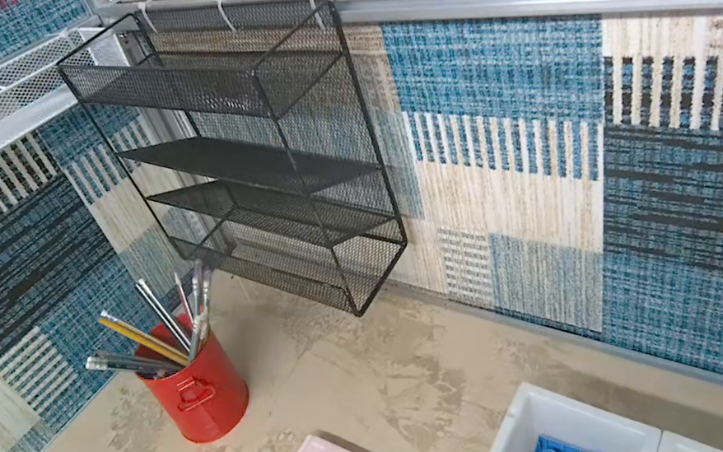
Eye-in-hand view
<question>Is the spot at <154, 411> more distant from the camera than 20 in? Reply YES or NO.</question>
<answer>YES</answer>
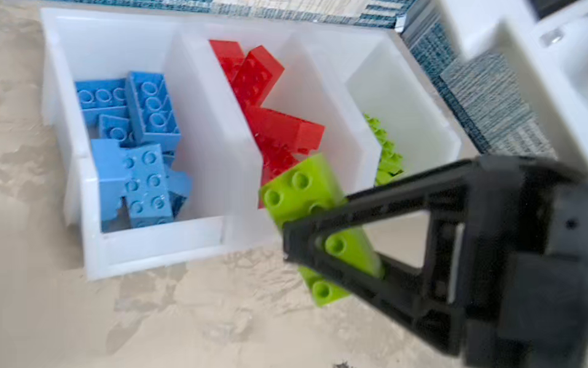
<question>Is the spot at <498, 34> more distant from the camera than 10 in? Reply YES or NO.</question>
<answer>NO</answer>
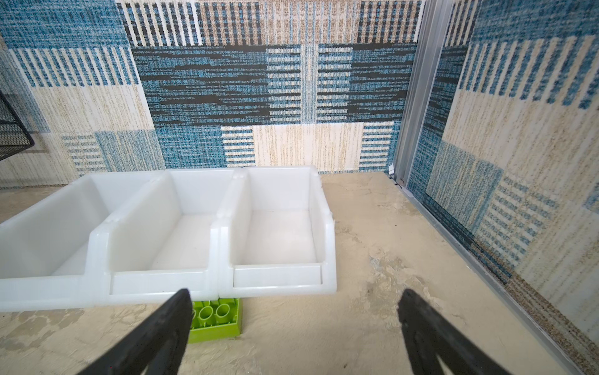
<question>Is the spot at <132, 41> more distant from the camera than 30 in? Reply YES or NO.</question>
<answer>NO</answer>
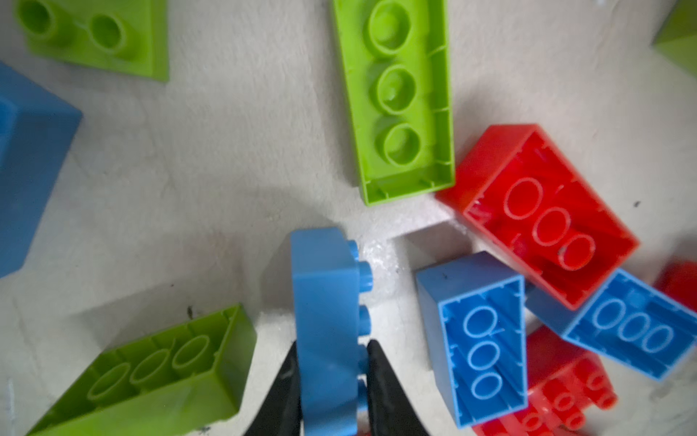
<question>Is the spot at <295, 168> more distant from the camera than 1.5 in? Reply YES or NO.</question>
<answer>YES</answer>
